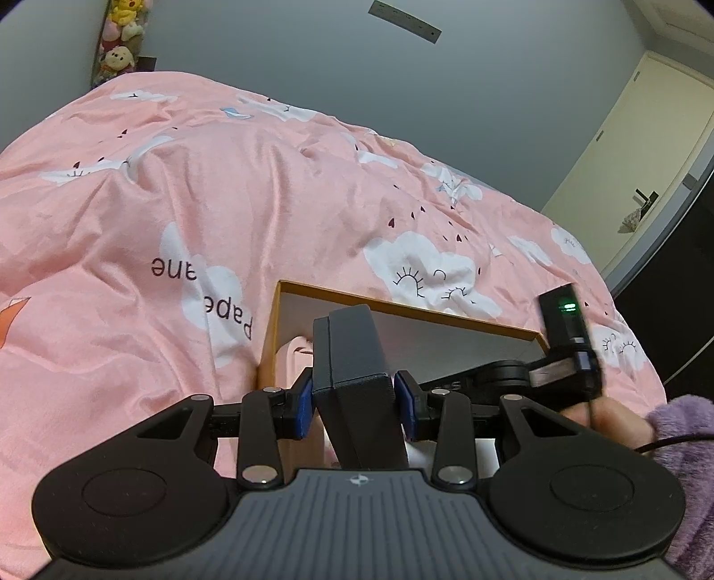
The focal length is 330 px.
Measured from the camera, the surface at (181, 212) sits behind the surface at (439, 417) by 20 cm.
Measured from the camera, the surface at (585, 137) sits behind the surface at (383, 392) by 179 cm.
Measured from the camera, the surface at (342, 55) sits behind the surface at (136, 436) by 142 cm.
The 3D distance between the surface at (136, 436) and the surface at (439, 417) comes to 9 cm.
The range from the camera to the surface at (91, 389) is 17 cm.
